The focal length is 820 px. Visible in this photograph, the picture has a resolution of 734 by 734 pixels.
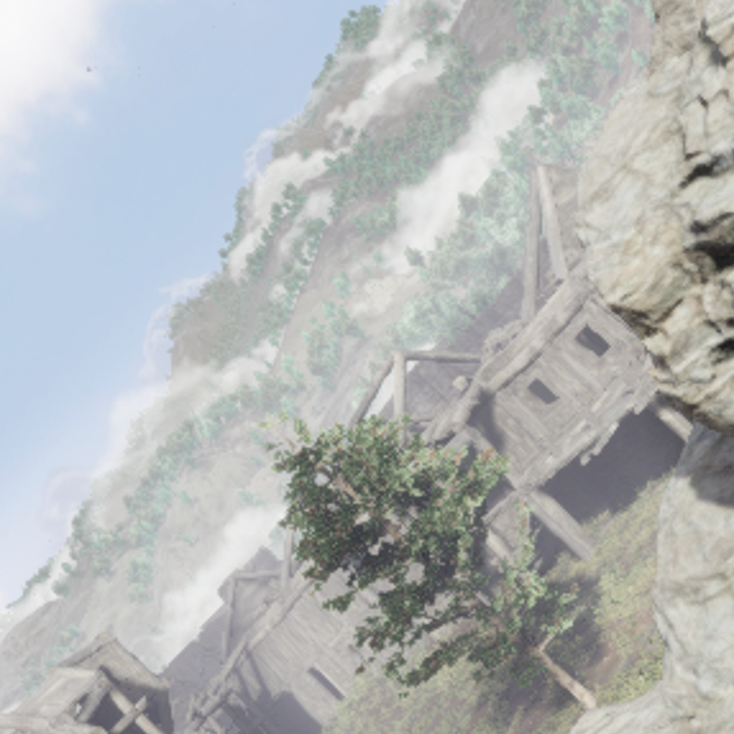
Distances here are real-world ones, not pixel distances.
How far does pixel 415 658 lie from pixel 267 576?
60.0 feet

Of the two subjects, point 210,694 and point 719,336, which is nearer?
point 719,336

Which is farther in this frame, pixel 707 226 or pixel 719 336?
pixel 719 336

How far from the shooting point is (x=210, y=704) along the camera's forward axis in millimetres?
39666

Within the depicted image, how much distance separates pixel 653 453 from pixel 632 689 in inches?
423

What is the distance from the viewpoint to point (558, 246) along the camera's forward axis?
922 inches

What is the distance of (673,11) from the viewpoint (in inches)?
292

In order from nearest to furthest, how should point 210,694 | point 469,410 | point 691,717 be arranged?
point 691,717 → point 469,410 → point 210,694

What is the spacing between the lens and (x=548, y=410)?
24.4m

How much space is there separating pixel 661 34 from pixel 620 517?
17.1 metres

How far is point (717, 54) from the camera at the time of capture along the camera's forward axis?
6.72 meters

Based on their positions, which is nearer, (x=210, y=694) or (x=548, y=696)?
(x=548, y=696)

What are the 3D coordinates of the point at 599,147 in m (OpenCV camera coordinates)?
(2.24, -2.06, 8.18)

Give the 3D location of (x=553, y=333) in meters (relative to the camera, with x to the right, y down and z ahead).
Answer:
(5.26, -0.80, 23.30)

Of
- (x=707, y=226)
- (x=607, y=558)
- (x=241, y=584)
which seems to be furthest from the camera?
(x=241, y=584)

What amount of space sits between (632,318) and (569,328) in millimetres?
16040

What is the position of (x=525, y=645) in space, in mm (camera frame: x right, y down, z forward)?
(3035, 5383, 15130)

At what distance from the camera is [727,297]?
6749mm

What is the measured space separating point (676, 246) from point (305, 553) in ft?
29.9

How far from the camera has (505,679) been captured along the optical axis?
2104 centimetres

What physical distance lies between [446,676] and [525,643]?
11817mm

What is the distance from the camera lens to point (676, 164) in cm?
708

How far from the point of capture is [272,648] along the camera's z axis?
1516 inches
